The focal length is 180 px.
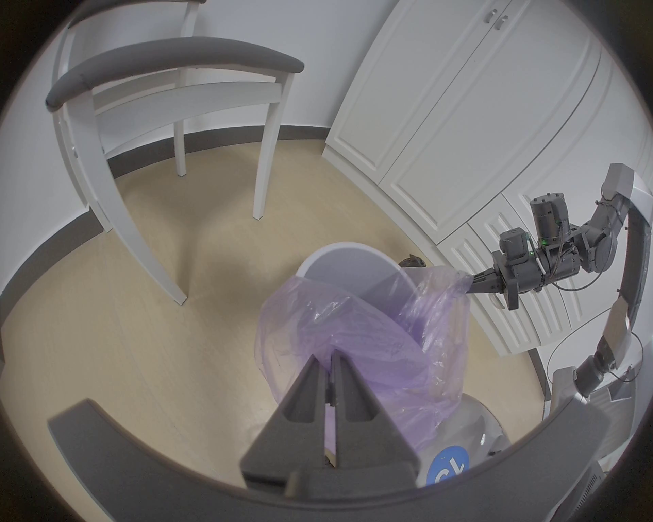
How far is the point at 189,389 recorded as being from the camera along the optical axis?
250 millimetres

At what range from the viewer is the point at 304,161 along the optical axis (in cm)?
84.3

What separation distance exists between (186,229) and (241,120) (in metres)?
0.607

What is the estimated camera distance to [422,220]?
2.378 feet

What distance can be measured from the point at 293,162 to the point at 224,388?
35.78 inches

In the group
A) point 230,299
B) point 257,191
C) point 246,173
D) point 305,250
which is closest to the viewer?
point 230,299

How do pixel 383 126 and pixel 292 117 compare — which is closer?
pixel 383 126

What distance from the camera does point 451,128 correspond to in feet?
1.528

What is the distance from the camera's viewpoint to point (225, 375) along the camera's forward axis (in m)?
0.297

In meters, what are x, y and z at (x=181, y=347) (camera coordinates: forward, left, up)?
(0.286, 0.307, -0.181)

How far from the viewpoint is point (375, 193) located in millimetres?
843

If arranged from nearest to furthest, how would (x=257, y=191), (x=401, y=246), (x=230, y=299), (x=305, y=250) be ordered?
(x=230, y=299)
(x=257, y=191)
(x=305, y=250)
(x=401, y=246)

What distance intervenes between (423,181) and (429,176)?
1.41 inches

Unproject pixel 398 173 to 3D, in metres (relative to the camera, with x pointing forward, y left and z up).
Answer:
(0.704, -0.327, 0.401)

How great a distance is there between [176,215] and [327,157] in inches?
32.54

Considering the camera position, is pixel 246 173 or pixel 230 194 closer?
pixel 230 194

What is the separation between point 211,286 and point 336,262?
1.030 feet

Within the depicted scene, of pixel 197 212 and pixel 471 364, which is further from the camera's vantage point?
pixel 471 364

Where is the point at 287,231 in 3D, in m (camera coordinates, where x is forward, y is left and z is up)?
(0.557, 0.123, 0.101)

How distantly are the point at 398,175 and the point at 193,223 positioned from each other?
81.6 cm

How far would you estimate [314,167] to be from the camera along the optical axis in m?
0.843

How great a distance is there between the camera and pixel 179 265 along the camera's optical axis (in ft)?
1.207

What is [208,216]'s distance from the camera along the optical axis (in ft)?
1.544
